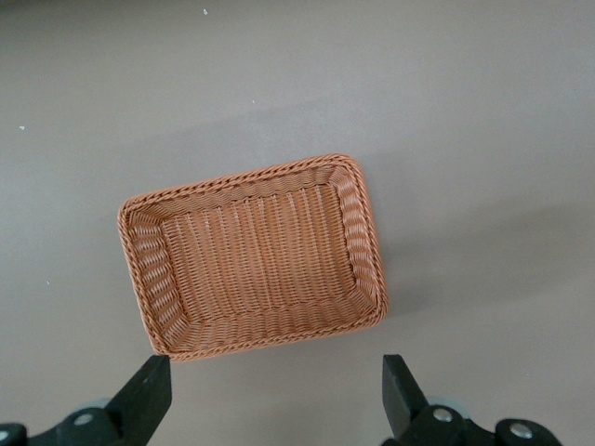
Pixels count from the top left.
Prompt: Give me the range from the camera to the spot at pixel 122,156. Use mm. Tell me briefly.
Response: Depth: 545 millimetres.

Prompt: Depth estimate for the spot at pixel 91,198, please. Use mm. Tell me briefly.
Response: Estimated at 553 millimetres.

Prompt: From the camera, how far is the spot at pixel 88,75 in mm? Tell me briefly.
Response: It's about 534 millimetres away.

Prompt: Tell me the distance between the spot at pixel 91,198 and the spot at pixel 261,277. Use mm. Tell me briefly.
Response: Roughly 290 millimetres.

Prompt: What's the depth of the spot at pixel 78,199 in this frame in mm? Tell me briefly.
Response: The camera is 554 millimetres from the spot at pixel 78,199.

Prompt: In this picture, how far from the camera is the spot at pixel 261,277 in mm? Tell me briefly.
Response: Roughly 550 millimetres from the viewpoint.

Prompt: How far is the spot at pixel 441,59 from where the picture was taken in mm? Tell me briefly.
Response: Roughly 514 millimetres from the viewpoint.

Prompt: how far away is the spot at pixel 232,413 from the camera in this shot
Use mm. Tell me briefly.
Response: Around 582 millimetres.

